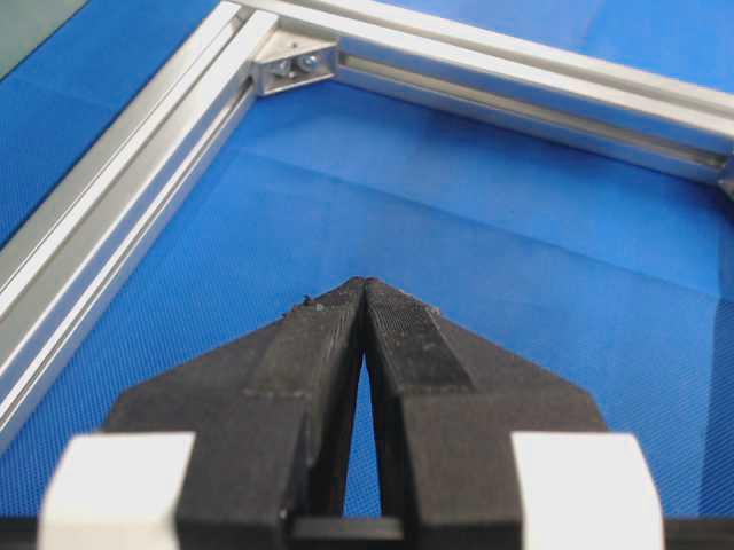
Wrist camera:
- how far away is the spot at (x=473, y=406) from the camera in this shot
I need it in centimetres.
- Maybe 7.5 cm.
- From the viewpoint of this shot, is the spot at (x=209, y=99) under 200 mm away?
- no
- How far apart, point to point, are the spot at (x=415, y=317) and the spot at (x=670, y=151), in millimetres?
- ~238 mm
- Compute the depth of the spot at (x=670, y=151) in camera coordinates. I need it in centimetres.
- It's about 31.0 cm away.
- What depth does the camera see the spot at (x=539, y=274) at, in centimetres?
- I'd say 27.6 cm.
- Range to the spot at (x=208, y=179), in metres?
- 0.297 m from the camera.
